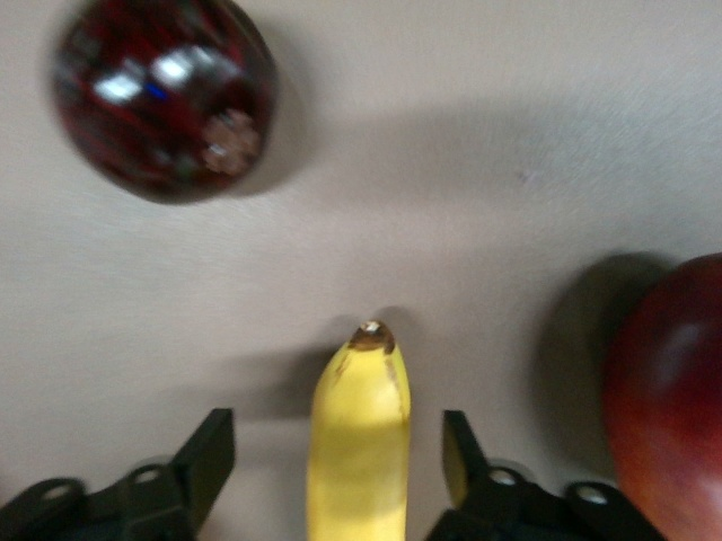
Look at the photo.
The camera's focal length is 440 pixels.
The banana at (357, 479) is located 0.022 m from the end effector's fingertips.
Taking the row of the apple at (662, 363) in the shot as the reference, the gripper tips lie below it.
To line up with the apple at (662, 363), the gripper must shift right.
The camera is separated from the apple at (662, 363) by 0.128 m.
